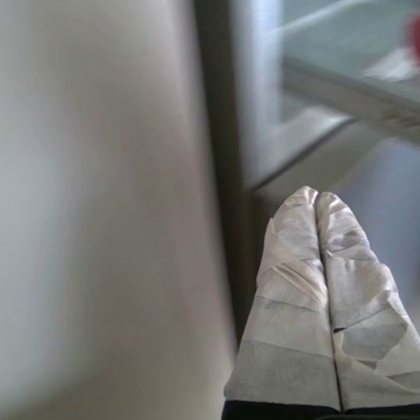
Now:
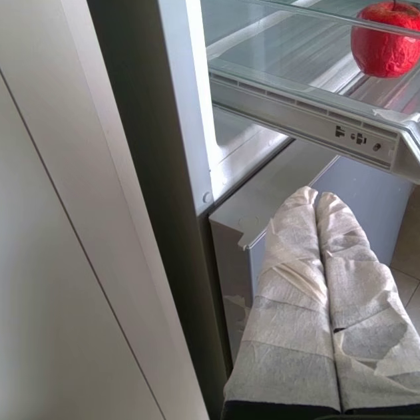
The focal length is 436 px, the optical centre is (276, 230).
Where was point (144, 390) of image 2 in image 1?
[187, 349]
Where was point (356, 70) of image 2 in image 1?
[410, 62]
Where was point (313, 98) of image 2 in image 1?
[367, 83]
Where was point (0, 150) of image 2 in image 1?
[98, 105]
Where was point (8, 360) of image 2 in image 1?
[82, 296]
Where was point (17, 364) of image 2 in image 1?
[88, 301]
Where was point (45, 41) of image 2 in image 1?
[143, 13]
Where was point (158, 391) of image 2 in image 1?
[198, 353]
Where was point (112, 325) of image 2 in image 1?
[166, 281]
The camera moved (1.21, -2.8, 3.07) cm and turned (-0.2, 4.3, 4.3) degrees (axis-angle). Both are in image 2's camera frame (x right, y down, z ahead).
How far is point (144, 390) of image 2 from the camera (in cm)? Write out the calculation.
Same point in image 1: (187, 349)
Lens distortion: small
With the camera's turn undone = (187, 349) rotated by (0.2, -4.3, -4.3) degrees = (162, 357)
Parallax in y = 357 - 390 = -33 px
Pixels from centre = 357 - 230 = 127 px
Depth = (focal length · move down - pixels from centre · move ahead) / parallax = (436 · (-2.8) - 127 · 3.07) / (-33) = (-1220.8 - 389.89) / (-33) = -1610.69 / (-33) = 48.8 cm
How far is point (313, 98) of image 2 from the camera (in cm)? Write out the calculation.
Same point in image 1: (367, 83)
Lens distortion: small
With the camera's turn undone = (367, 83) rotated by (0.2, -4.3, -4.3) degrees = (322, 78)
Parallax in y = 78 - 98 = -20 px
Pixels from centre = 78 - 230 = -152 px
Depth = (focal length · move down - pixels from centre · move ahead) / parallax = (436 · (-2.8) - (-152) · 3.07) / (-20) = (-1220.8 - (-466.64)) / (-20) = -754.16 / (-20) = 37.7 cm
